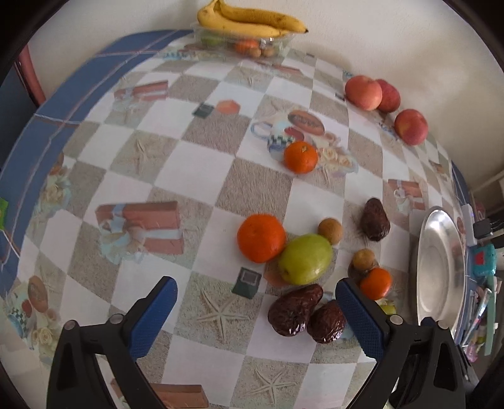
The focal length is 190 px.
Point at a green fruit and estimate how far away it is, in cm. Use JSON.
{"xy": [305, 259], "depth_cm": 14.2}
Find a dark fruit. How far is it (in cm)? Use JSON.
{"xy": [289, 313], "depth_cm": 13.4}
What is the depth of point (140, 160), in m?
0.174
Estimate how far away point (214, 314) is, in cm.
14.9
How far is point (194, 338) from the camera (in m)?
0.139
